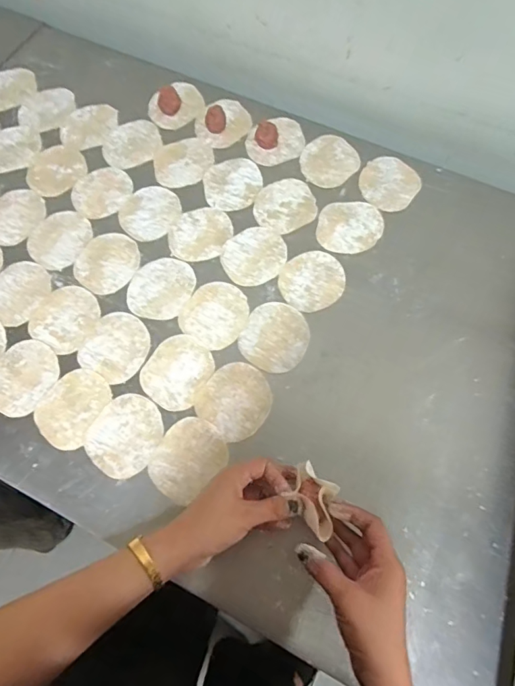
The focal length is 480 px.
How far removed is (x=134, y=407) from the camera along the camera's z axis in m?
0.53

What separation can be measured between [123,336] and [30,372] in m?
0.11

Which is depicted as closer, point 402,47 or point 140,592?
point 140,592

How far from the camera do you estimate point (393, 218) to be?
2.015ft

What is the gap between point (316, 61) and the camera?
2.115 ft

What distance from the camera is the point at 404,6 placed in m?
0.57

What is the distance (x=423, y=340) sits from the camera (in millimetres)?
548

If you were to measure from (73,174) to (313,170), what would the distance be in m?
0.33

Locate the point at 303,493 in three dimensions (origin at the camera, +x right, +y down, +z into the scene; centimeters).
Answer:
(4.2, 13.8, 43.7)

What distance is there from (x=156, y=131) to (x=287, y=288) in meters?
0.31

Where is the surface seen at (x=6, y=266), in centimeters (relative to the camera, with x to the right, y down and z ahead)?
(-31.4, -9.5, 59.7)

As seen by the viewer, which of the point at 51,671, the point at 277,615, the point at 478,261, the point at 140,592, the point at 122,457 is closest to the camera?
the point at 51,671

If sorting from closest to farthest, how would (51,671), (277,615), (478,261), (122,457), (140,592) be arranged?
(51,671) → (140,592) → (277,615) → (122,457) → (478,261)

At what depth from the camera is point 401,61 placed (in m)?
0.61

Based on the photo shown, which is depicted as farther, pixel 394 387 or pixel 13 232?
pixel 13 232

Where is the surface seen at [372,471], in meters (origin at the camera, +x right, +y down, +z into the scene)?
(0.121, 0.135, 0.501)

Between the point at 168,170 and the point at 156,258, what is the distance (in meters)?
0.14

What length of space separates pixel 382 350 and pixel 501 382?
0.14 meters

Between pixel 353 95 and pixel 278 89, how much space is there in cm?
11.2

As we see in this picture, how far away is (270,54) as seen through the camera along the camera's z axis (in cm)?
66.5

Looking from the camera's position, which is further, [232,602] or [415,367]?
[415,367]

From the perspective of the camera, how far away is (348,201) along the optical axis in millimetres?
626

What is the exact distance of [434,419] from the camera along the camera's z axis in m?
0.51
